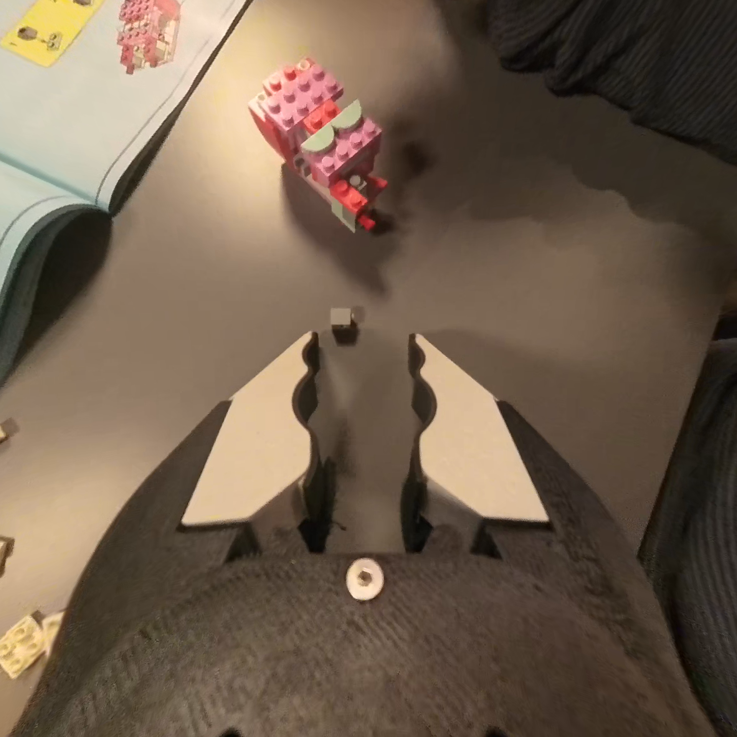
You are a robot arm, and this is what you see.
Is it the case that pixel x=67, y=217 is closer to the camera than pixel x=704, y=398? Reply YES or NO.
YES
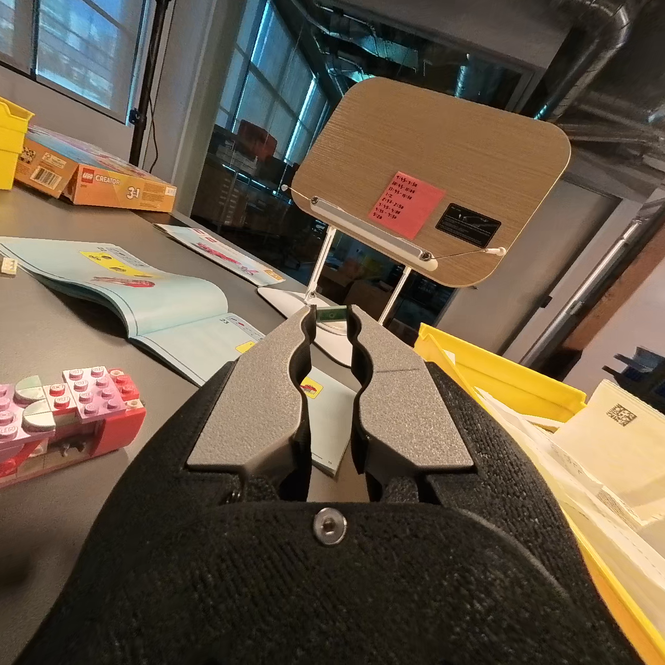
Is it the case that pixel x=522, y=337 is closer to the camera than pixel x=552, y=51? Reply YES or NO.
NO
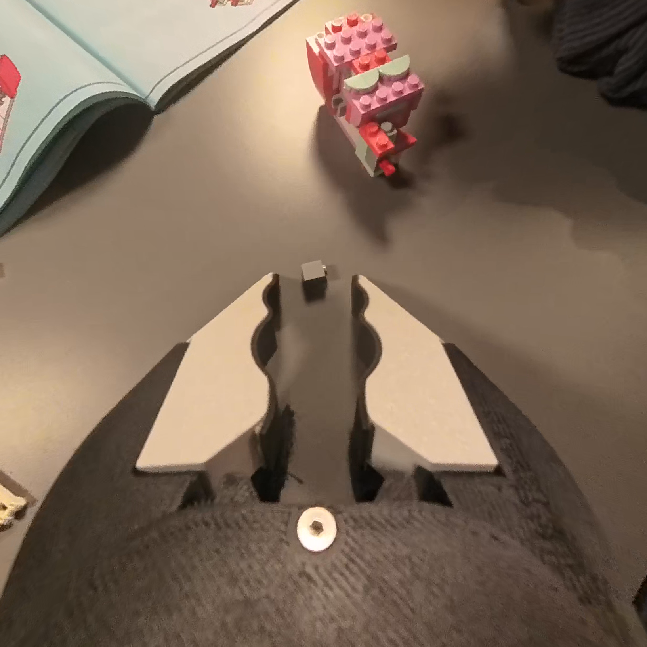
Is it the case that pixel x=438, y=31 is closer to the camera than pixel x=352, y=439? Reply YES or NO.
NO
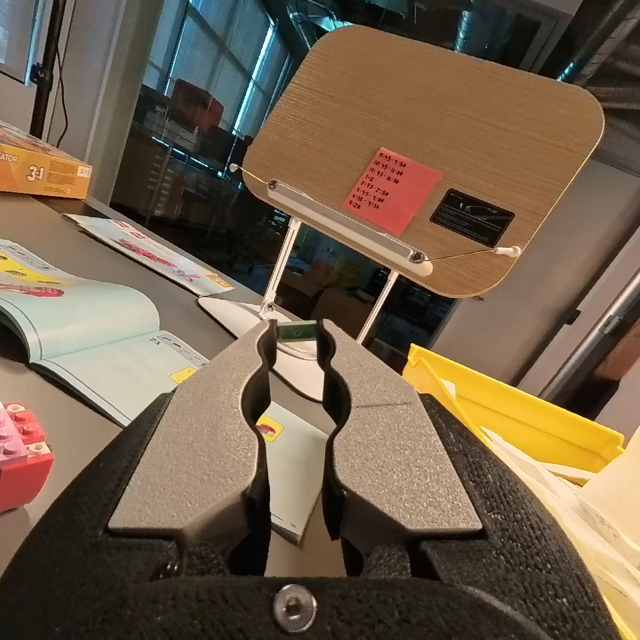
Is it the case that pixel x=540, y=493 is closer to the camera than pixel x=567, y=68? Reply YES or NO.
YES
